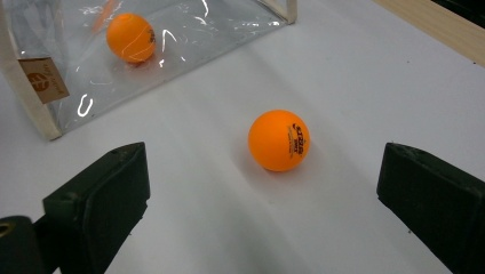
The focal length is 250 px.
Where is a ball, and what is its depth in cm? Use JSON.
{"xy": [279, 140], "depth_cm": 14.6}
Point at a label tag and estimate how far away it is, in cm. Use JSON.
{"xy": [44, 82], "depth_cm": 17.0}
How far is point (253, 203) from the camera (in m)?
0.161
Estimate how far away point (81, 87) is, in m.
0.215
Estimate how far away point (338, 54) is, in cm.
23.6
